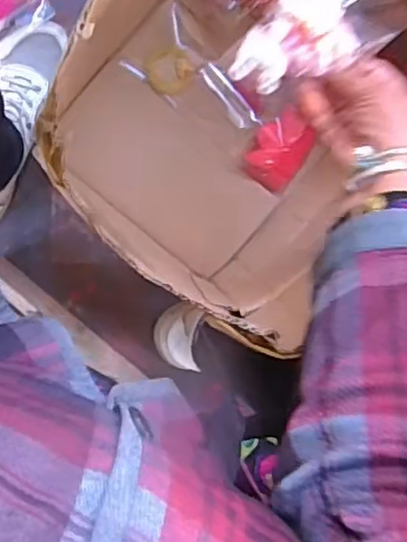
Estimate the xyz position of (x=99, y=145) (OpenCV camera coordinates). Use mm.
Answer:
(-118, -142, 708)

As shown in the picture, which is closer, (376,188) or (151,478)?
(151,478)

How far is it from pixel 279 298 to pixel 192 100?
0.24 m

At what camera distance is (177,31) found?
0.71m

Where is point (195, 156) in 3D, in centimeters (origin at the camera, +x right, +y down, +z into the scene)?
(-0.9, -13.3, 73.5)

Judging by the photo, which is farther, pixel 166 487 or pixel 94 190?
pixel 94 190

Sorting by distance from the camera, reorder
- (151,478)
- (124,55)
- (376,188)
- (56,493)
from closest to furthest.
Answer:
(56,493) < (151,478) < (376,188) < (124,55)

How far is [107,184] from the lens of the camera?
0.72 meters

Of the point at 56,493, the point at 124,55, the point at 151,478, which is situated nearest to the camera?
the point at 56,493

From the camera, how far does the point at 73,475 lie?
0.757ft

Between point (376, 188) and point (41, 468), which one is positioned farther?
point (376, 188)

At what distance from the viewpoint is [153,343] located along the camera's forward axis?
780mm

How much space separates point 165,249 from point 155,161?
4.02 inches

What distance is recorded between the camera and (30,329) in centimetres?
36.6

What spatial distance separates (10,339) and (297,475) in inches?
6.56

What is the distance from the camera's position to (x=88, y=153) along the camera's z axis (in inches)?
27.80

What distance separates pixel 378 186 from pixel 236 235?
34.4 cm

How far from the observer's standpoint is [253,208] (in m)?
0.76

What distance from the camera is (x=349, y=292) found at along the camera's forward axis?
40.0 cm

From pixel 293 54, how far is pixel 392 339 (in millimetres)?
257

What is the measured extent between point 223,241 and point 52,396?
1.683 feet

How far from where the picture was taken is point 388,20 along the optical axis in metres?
0.52

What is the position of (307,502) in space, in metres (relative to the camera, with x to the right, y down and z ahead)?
(0.048, 0.107, 0.325)
